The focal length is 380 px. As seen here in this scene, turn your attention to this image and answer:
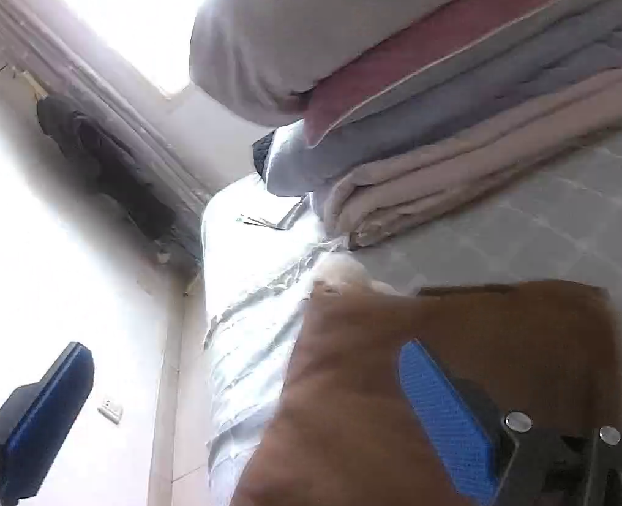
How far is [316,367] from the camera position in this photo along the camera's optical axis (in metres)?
0.271

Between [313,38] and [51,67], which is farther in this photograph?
[51,67]

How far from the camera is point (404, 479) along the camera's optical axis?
0.569ft

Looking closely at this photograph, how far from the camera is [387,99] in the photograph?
17.02 inches

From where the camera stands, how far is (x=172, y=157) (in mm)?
1875

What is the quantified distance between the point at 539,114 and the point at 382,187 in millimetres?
227

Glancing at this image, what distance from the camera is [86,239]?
1553mm

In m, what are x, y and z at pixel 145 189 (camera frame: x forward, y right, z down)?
(1.796, -0.841, -0.326)

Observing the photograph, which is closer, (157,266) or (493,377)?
(493,377)

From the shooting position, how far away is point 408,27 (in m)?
0.371

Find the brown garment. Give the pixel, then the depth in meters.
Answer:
[367, 443], 0.202 meters

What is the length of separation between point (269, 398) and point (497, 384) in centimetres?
27.7

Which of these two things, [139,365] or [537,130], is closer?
[537,130]

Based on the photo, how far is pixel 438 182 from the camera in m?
0.443

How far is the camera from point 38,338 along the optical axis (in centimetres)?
99.6

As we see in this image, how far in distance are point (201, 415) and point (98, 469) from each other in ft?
1.369

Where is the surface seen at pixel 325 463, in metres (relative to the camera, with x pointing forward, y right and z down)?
(0.208, 0.013, 0.128)

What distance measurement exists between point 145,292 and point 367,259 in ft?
4.822
